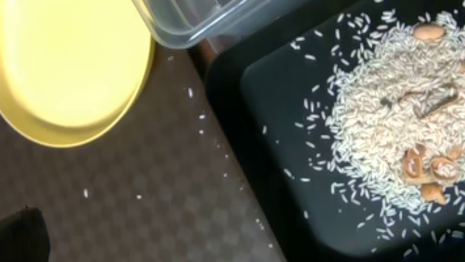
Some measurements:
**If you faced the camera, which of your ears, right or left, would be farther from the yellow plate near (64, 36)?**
left

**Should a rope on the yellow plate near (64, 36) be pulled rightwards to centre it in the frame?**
yes

